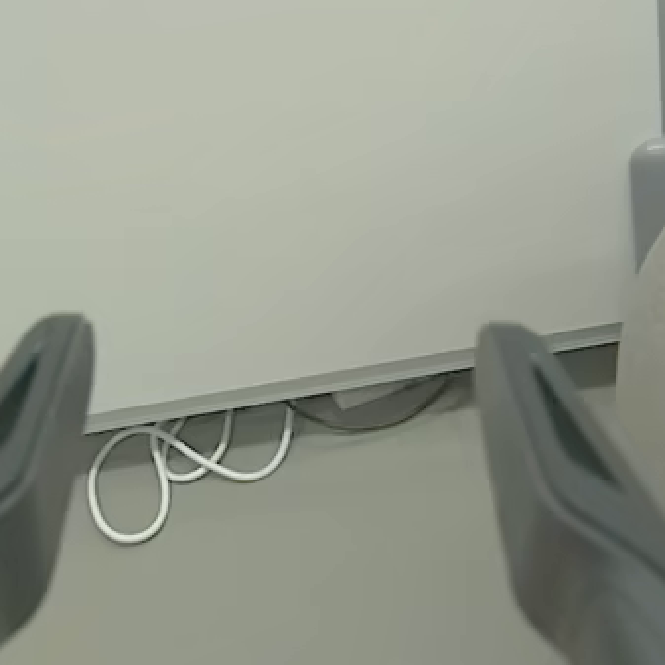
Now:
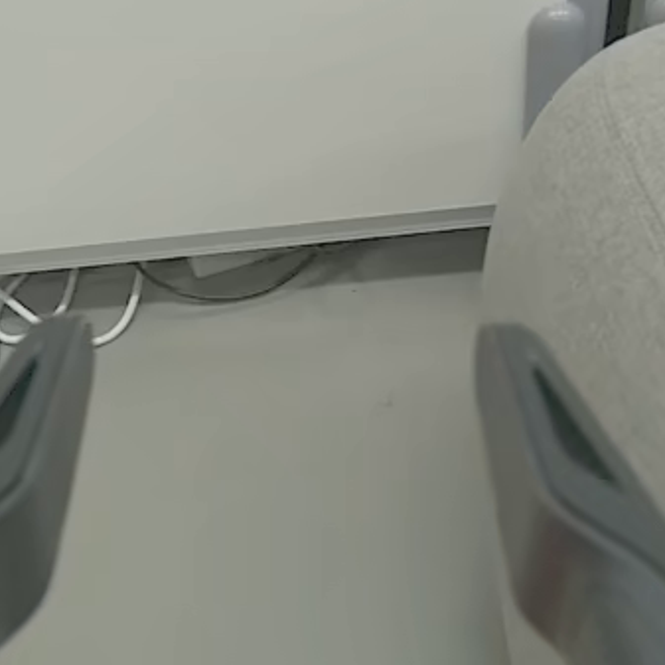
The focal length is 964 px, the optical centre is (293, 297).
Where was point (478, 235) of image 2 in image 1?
[602, 354]
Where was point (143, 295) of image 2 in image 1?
[294, 429]
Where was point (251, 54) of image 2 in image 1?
[381, 209]
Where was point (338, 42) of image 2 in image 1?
[457, 191]
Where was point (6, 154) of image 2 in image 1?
[171, 313]
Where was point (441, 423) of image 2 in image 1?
hidden
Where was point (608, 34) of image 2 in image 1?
out of view
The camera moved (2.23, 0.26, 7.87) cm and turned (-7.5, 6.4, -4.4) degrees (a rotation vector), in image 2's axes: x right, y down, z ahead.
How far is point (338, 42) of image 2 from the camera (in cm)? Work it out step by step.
Same point in image 1: (457, 191)
Lens distortion: small
Without the rotation = (457, 191) rotated by (7.5, -6.4, 4.4) degrees = (363, 72)
Shift in y = 72 - 42 = 30 px
Pixels from centre = 72 - 297 = -225 px
Depth = (focal length * move down - pixels from centre * move ahead) / shift = (964 * 0.26 - (-225) * 7.87) / 30 = (250.64 - (-1770.75)) / 30 = 2021.39 / 30 = 67.4 cm
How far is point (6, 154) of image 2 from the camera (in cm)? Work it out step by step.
Same point in image 1: (171, 313)
Lens distortion: small
Without the rotation = (171, 313) rotated by (7.5, -6.4, 4.4) degrees = (62, 171)
Shift in x = 62 - 6 = 56 px
Pixels from centre = 62 - 293 = -231 px
Depth = (focal length * move right - pixels from centre * move ahead) / shift = (964 * 2.23 - (-231) * 7.87) / 56 = (2149.72 - (-1817.97)) / 56 = 3967.69 / 56 = 70.9 cm
